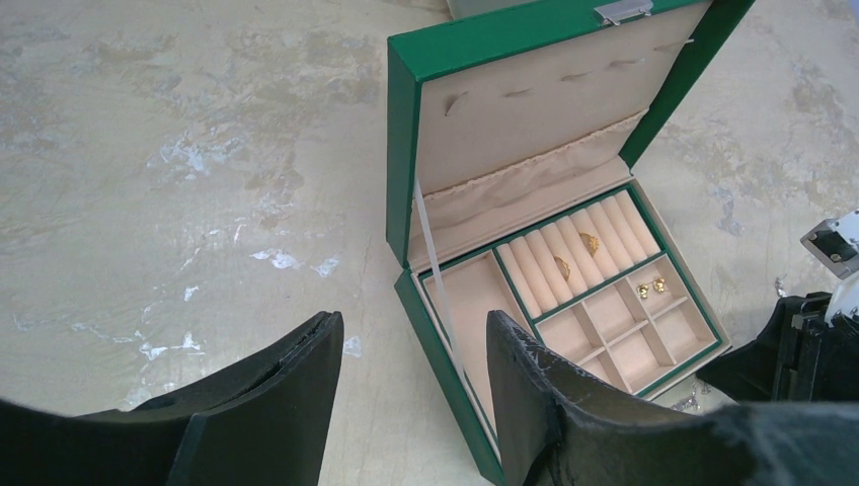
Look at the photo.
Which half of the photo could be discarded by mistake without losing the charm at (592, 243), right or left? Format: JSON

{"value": "left"}

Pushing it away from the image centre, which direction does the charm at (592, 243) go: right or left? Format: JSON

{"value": "right"}

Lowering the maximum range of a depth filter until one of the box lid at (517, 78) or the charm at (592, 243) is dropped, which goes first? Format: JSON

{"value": "the charm"}

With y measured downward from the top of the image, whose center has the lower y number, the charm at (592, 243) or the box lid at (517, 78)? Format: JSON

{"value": "the box lid"}

